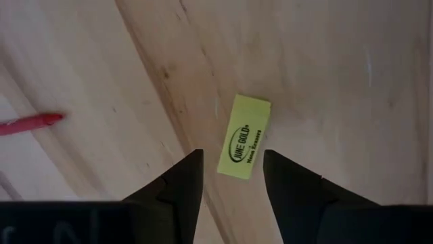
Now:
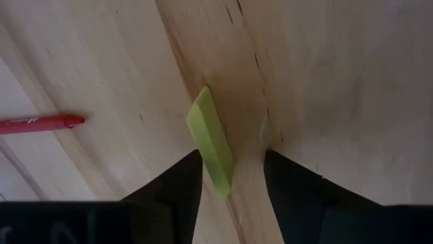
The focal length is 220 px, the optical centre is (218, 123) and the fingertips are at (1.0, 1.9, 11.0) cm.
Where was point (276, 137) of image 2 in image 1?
[228, 113]
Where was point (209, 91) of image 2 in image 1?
[169, 79]
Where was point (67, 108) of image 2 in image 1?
[46, 107]
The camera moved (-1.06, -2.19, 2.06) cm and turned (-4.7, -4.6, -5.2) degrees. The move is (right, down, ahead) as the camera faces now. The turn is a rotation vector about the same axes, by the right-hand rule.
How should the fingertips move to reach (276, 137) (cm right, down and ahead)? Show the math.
In image 1: (228, 113)
Lens distortion: small
Without the rotation = (228, 113) rotated by (4.7, 4.6, 5.2) degrees = (248, 96)
Disparity in y = 96 - 137 = -41 px
Pixels from centre = 96 - 123 = -27 px
Depth = (focal length * move down - pixels from centre * move ahead) / disparity = (220 * (-2.19) - (-27) * 2.06) / (-41) = (-481.8 - (-55.62)) / (-41) = -426.18 / (-41) = 10.4 cm
Right of the camera = (x - centre x) * depth / focal length = (276 - 218) * 10.4 / 220 = 2.7 cm
Down from the camera = (y - centre y) * depth / focal length = (137 - 123) * 10.4 / 220 = 0.7 cm
Offset = (right, down, depth) - fingertips = (2.7, 0.7, 10.4) - (1.0, 1.9, 11.0) = (1.7, -1.2, -0.6) cm
Would the fingertips close on that exact spot? maybe
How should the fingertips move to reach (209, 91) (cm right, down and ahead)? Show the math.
In image 1: (169, 79)
Lens distortion: small
Without the rotation = (169, 79) rotated by (4.7, 4.6, 5.2) degrees = (191, 57)
Disparity in y = 57 - 91 = -34 px
Pixels from centre = 57 - 123 = -66 px
Depth = (focal length * move down - pixels from centre * move ahead) / disparity = (220 * (-2.19) - (-66) * 2.06) / (-34) = (-481.8 - (-135.96)) / (-34) = -345.84 / (-34) = 10.2 cm
Right of the camera = (x - centre x) * depth / focal length = (209 - 218) * 10.2 / 220 = -0.4 cm
Down from the camera = (y - centre y) * depth / focal length = (91 - 123) * 10.2 / 220 = -1.5 cm
Offset = (right, down, depth) - fingertips = (-0.4, -1.5, 10.2) - (1.0, 1.9, 11.0) = (-1.4, -3.4, -0.8) cm
Would the fingertips close on that exact spot? no
